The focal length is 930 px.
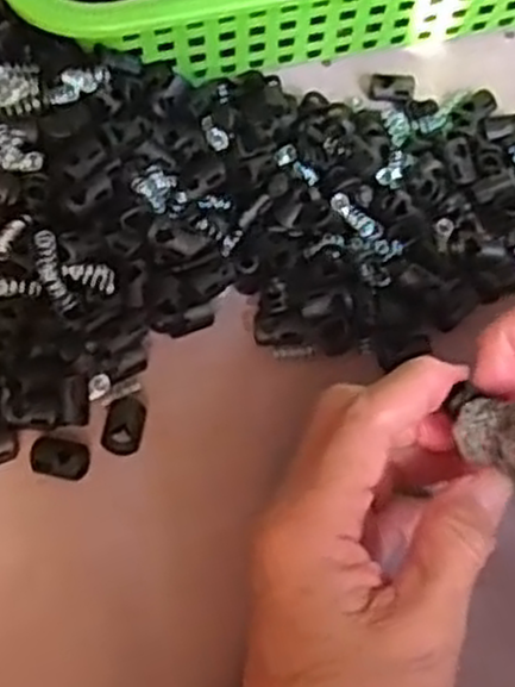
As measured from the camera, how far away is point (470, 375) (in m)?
0.296

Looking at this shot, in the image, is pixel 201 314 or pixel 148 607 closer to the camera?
pixel 148 607

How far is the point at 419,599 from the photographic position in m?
0.260

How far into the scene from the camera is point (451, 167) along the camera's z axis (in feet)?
1.241

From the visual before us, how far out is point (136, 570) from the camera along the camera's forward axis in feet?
1.092

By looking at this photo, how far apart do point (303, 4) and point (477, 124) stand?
0.093 m

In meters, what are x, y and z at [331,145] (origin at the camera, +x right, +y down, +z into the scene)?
(0.030, -0.082, 0.378)

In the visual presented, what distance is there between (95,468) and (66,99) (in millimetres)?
139

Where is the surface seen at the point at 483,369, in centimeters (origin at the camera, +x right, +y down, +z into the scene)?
(7.1, 0.8, 29.3)

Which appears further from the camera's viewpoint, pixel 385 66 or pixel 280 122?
pixel 385 66

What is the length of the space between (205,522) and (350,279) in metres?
0.104

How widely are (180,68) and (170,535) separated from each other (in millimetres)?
194

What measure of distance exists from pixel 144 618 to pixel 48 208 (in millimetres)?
150

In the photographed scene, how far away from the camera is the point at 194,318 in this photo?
369 millimetres

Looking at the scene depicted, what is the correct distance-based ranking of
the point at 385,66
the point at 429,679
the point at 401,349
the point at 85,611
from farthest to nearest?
1. the point at 385,66
2. the point at 401,349
3. the point at 85,611
4. the point at 429,679

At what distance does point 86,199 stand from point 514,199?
170mm

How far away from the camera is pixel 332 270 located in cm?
35.4

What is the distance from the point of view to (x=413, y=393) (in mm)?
283

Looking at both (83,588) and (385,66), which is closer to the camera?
(83,588)

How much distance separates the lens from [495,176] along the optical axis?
14.83 inches

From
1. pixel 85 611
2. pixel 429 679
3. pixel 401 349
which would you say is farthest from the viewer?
pixel 401 349

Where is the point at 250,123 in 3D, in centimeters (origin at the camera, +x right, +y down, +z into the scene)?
(-0.3, -9.1, 37.9)

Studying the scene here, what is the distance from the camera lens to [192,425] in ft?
1.168
